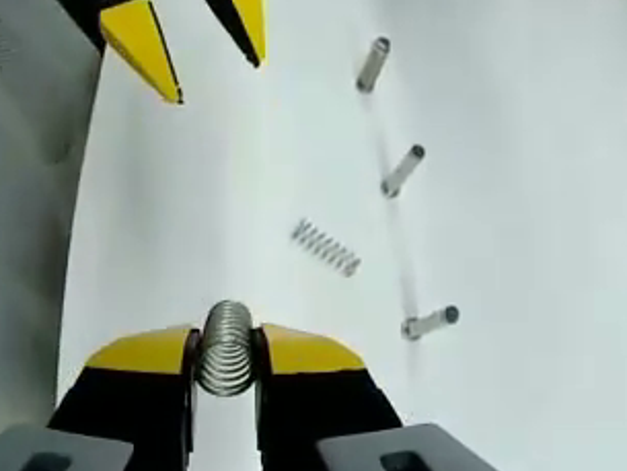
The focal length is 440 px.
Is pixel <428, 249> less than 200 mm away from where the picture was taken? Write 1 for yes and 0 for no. 0
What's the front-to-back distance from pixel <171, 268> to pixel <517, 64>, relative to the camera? 153 mm
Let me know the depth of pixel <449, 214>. 344 mm
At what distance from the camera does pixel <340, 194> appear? 329 mm
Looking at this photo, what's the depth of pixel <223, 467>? 246 mm
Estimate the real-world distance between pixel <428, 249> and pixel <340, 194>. 81 mm
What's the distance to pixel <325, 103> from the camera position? 357 mm
